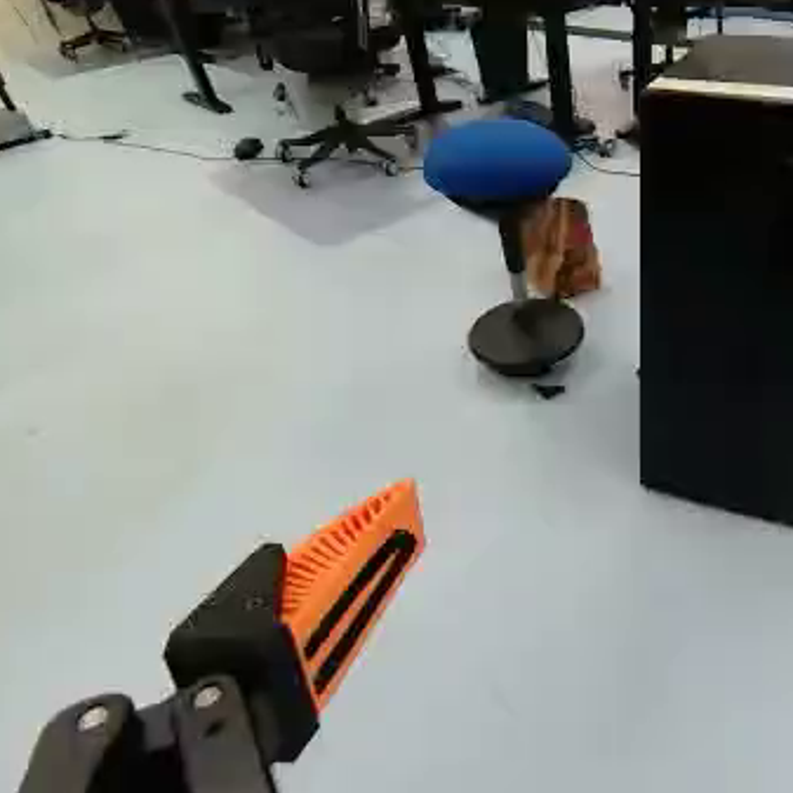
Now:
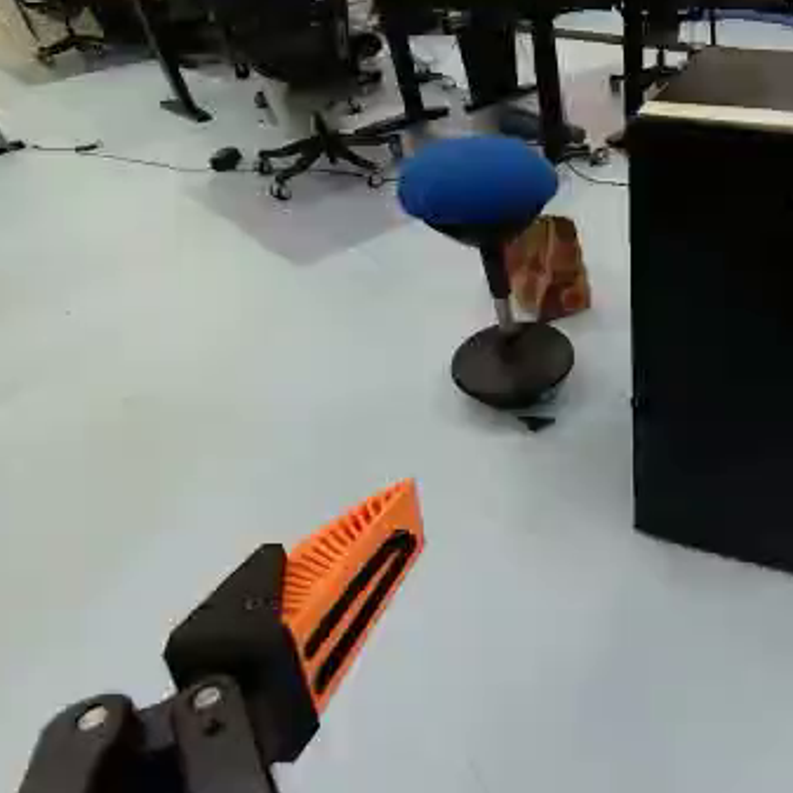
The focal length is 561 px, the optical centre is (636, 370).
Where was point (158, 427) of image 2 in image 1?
[194, 392]
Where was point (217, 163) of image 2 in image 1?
[240, 152]
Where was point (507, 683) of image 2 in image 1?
[523, 616]
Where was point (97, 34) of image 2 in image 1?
[118, 28]
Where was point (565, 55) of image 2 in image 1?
[577, 50]
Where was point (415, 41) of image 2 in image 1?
[430, 36]
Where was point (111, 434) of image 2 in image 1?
[150, 398]
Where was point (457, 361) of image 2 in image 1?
[474, 333]
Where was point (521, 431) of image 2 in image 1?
[534, 398]
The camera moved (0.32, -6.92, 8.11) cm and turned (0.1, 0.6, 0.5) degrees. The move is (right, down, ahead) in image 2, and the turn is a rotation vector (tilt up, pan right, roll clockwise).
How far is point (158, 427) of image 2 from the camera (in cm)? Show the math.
In image 1: (194, 392)
Lens distortion: small
Corrected for the turn = (194, 392) rotated by (-0.1, -0.6, -0.5) degrees = (185, 397)
Disparity in y = 397 - 427 = -30 px
Pixels from centre = 397 - 370 = 27 px
Depth = (focal length * move down - pixels from centre * move ahead) / disparity = (561 * (-6.92) - 27 * 8.11) / (-30) = (-3882.12 - 218.97) / (-30) = -4101.09 / (-30) = 136.7 cm
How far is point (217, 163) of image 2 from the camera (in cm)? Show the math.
In image 1: (240, 152)
Lens distortion: small
Corrected for the turn = (240, 152) rotated by (-0.1, -0.6, -0.5) degrees = (230, 155)
Disparity in x = 230 - 217 = 13 px
Pixels from centre = 230 - 636 = -406 px
Depth = (focal length * move right - pixels from centre * move ahead) / disparity = (561 * 0.32 - (-406) * 8.11) / 13 = (179.52 - (-3292.66)) / 13 = 3472.18 / 13 = 267.1 cm
